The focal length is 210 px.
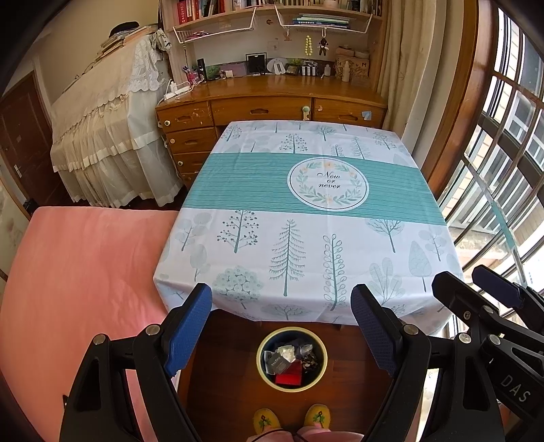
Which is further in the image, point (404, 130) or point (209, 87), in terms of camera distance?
point (209, 87)

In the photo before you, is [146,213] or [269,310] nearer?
[269,310]

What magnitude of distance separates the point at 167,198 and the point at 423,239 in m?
1.469

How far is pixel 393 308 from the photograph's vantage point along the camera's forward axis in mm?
345

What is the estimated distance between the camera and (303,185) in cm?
48.9

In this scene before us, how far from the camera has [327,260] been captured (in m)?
0.369

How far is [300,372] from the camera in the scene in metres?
0.641

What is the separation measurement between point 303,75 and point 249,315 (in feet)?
4.311

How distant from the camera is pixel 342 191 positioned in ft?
1.564

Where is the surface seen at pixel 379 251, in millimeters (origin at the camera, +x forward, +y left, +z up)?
(377, -195, -38)

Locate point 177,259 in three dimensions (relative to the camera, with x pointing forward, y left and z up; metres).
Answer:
(0.372, 0.200, -0.054)

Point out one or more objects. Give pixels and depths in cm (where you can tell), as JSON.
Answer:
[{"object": "bench", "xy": [90, 283]}, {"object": "trash", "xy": [285, 363], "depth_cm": 64.2}, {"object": "dark wooden floor", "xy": [221, 367], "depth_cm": 79.1}]

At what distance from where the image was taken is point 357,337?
0.879m

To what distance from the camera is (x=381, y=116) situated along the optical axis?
2.589 ft

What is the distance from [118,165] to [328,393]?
5.769 ft

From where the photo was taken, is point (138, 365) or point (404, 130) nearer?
point (138, 365)

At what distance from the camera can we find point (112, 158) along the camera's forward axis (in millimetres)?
997

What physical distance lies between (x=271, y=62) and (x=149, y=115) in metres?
0.811
